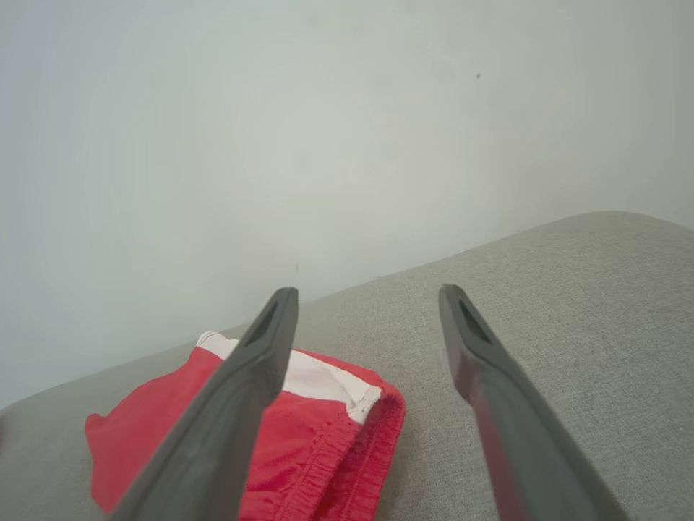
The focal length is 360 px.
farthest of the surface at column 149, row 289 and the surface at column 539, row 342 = surface at column 149, row 289
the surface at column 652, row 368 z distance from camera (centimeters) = 20.2
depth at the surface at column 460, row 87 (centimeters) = 54.4
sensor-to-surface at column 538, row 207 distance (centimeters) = 58.9
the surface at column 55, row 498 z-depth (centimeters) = 29.8
